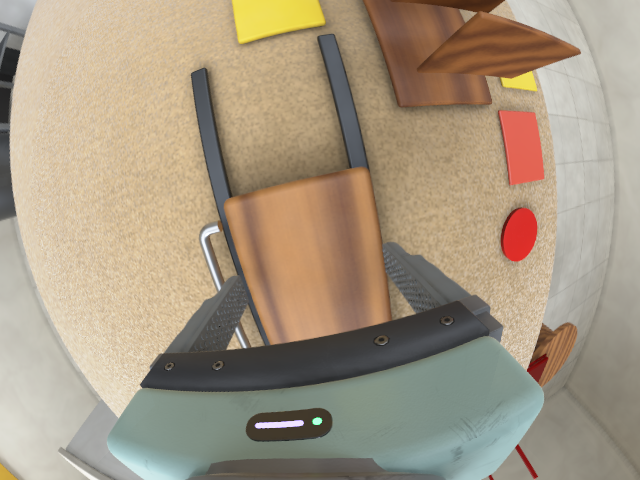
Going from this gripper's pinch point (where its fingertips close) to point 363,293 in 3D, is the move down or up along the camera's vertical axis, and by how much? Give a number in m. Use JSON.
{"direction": "down", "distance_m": 0.023}

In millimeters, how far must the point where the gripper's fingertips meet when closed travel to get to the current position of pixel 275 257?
43

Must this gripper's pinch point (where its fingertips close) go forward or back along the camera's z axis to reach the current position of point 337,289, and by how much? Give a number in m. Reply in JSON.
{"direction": "forward", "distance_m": 0.034}

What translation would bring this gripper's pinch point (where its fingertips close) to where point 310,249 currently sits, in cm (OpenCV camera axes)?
(-0.3, -1.8, 2.4)

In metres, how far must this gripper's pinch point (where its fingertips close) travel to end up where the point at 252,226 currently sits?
0.066

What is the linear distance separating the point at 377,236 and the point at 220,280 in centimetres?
14.1

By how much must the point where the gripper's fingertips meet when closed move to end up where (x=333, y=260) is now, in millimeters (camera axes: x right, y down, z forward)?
(17, -8, 27)

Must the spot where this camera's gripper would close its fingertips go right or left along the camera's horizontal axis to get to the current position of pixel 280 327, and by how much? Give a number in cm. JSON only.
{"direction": "left", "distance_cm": 3.3}

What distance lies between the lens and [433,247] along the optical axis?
24.2cm

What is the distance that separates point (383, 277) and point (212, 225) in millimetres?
155

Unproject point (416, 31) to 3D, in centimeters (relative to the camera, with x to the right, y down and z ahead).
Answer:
(9.8, -21.3, 17.1)

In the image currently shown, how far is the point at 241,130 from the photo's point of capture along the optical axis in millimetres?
208

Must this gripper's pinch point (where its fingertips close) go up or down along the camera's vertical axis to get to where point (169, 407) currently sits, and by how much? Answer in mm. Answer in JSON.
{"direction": "down", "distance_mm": 19}

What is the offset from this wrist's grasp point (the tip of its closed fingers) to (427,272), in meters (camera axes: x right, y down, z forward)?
(0.060, -0.010, -0.068)

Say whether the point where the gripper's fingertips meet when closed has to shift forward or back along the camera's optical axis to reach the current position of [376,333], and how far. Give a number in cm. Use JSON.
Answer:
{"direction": "back", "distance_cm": 11.7}

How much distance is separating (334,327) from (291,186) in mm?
138

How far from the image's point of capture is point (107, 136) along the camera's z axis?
197mm

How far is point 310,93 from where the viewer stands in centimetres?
20.1

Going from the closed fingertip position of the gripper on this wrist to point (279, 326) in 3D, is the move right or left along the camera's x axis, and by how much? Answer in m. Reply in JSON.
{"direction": "left", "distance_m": 0.034}

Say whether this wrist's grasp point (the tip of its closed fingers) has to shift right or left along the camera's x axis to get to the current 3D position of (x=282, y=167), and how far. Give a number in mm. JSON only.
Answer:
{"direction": "left", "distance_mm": 29}
